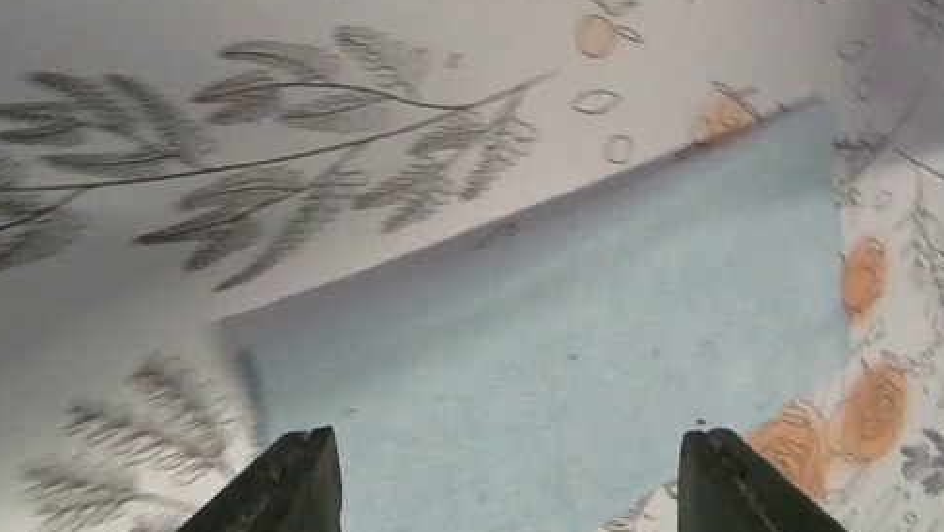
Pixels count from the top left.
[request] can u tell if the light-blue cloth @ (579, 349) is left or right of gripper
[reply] That's right.
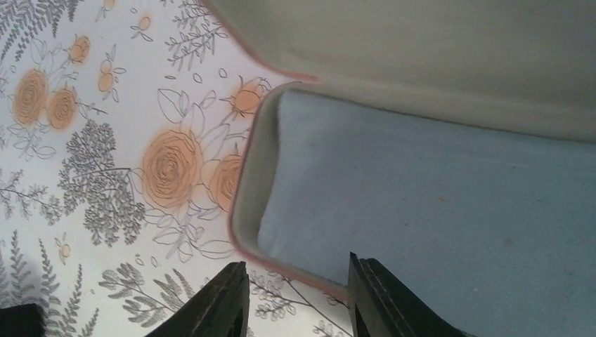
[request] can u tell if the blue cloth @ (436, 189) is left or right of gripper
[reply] That's right.
